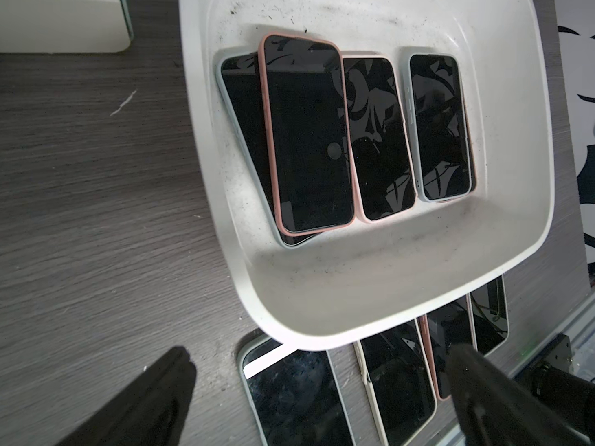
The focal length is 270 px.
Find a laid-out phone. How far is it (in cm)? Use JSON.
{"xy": [290, 382], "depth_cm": 23.0}
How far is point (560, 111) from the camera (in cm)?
47.9
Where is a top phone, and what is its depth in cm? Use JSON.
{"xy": [440, 136], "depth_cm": 30.3}
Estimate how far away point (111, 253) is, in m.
0.18
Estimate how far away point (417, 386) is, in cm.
29.3
